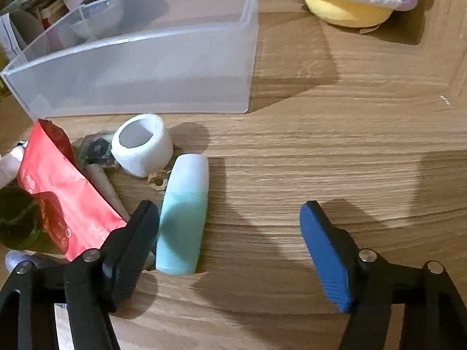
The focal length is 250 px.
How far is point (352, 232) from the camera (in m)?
0.116
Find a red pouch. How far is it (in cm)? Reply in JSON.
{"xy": [80, 220], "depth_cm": 12.3}
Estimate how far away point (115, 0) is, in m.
0.264
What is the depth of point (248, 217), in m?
0.133
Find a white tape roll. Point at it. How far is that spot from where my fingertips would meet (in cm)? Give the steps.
Where the fingertips would meet: at (229, 212), depth ≈ 12.9 cm
White tape roll: at (143, 149), depth ≈ 14.5 cm
Forward = object depth - fingertip depth = 14.5 - 12.9 = 1.6 cm
Right of the fingertips ≈ -5.2 cm
Down from the fingertips ≈ -3.3 cm
Distance = √(forward² + right² + down²) = √(1.6² + (-5.2)² + (-3.3)²) = 6.4 cm
